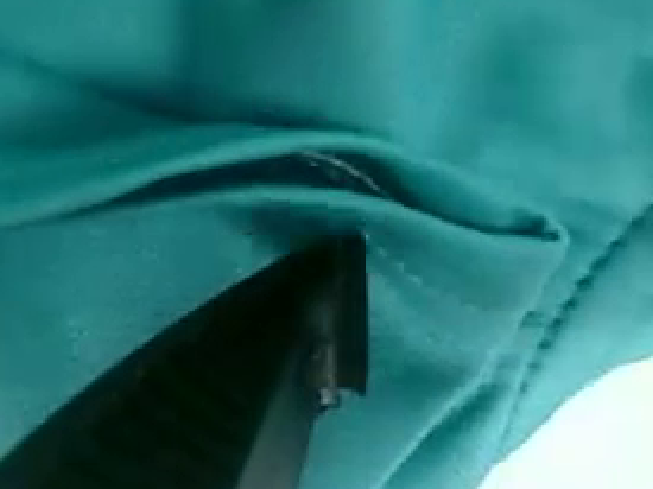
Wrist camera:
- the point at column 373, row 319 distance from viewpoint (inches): 5.4
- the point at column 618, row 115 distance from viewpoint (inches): 5.1
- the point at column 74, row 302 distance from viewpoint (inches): 5.4
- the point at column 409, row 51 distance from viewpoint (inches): 4.9
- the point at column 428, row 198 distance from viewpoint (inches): 5.2
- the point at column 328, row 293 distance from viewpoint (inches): 4.9
